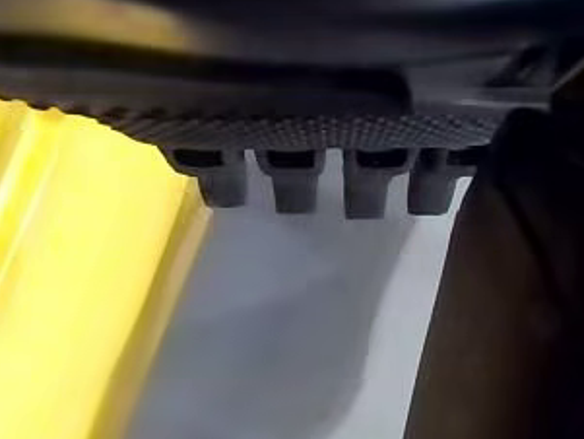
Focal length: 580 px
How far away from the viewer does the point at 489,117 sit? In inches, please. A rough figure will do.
3 in
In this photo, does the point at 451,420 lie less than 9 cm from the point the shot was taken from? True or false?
true
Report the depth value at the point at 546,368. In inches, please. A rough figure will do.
2 in
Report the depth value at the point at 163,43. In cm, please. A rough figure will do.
6 cm
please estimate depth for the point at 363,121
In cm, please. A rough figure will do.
7 cm
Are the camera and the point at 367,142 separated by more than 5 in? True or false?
false
